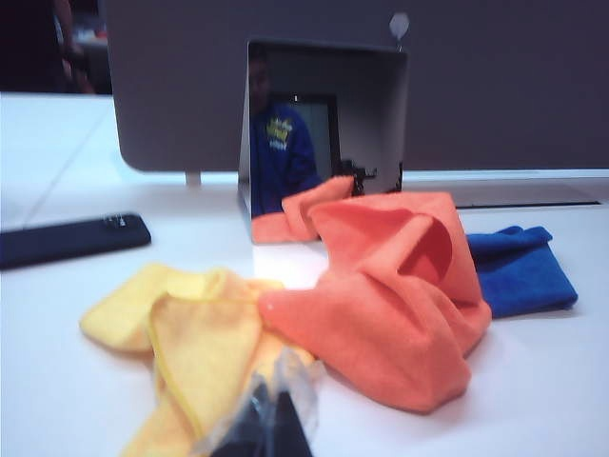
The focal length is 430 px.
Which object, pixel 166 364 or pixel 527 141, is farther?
pixel 527 141

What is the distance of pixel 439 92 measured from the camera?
72.8cm

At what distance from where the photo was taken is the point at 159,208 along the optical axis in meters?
0.604

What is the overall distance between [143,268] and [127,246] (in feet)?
0.217

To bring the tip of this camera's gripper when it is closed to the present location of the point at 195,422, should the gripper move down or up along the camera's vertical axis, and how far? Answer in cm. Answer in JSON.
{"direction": "down", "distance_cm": 6.9}

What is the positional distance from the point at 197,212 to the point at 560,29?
670mm

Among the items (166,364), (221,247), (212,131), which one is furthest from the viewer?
(212,131)

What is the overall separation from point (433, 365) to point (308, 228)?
27.5 centimetres

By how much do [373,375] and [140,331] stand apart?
17.9 cm

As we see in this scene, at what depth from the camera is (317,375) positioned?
33.9cm

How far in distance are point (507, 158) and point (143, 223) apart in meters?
0.660

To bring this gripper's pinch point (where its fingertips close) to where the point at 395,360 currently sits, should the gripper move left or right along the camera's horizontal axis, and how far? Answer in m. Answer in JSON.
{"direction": "right", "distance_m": 0.068}

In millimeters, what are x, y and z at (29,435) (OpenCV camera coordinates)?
(-180, 131, 273)

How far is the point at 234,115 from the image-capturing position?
2.155ft

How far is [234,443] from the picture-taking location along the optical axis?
7.9 cm

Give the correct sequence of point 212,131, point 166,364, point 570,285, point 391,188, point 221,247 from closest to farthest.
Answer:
point 166,364 < point 570,285 < point 221,247 < point 391,188 < point 212,131

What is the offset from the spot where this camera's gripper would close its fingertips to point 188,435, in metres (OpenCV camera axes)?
(-0.062, 0.081, 0.156)

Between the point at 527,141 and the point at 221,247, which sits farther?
the point at 527,141

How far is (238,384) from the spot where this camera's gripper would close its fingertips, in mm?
205

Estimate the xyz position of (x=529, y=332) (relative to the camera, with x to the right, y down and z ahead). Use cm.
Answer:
(20.3, 9.7, 40.7)

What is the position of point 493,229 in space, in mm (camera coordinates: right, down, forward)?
(258, 0, 619)

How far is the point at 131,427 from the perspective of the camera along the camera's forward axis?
0.285 m

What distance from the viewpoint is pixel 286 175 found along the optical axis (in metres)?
0.529

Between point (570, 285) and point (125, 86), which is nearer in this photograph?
point (570, 285)

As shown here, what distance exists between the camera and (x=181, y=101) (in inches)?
24.76

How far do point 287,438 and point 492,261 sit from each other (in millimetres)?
460

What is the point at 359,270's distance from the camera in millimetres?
365
